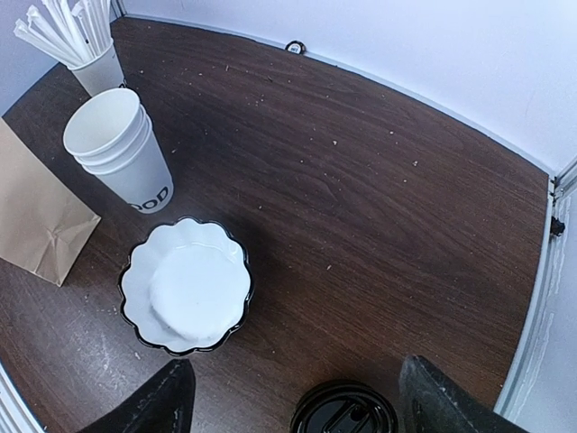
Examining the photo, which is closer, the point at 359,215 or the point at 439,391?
the point at 439,391

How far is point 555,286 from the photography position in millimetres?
314

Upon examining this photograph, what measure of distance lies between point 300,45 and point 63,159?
477 millimetres

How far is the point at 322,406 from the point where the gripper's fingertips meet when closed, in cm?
15.8

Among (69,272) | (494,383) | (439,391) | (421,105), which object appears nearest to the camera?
(439,391)

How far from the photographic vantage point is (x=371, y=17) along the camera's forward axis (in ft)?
1.327

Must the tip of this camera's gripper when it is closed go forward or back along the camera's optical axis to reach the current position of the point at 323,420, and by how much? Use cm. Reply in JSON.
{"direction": "forward", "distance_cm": 12.0}

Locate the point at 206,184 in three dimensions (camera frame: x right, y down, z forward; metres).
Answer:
(-0.109, -0.038, 0.376)

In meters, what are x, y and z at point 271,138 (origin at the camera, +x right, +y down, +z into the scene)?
(-0.029, -0.103, 0.408)

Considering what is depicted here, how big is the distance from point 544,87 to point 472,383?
40.9 centimetres

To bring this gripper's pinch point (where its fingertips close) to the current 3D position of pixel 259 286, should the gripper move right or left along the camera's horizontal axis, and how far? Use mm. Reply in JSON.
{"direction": "left", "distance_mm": 37}

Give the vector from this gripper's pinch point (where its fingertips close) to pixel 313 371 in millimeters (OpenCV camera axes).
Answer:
(18, 99, 181)

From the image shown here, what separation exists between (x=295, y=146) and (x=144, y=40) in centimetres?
49.8

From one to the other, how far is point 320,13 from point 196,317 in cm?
49.8

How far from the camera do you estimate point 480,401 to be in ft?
0.800

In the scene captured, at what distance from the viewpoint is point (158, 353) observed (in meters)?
0.282

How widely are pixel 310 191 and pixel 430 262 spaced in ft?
0.539

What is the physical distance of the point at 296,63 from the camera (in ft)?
1.606

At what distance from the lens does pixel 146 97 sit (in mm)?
466

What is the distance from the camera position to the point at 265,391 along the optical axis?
265 mm

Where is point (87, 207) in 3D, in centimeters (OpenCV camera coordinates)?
(-26.0, -0.8, 32.7)

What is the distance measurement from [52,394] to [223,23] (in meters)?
0.737

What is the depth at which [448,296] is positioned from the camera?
0.991 feet

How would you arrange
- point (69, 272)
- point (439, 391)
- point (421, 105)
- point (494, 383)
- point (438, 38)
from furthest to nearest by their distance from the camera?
point (421, 105), point (438, 38), point (69, 272), point (494, 383), point (439, 391)

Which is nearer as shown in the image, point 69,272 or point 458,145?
point 69,272

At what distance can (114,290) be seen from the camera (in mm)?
313

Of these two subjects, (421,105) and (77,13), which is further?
(421,105)
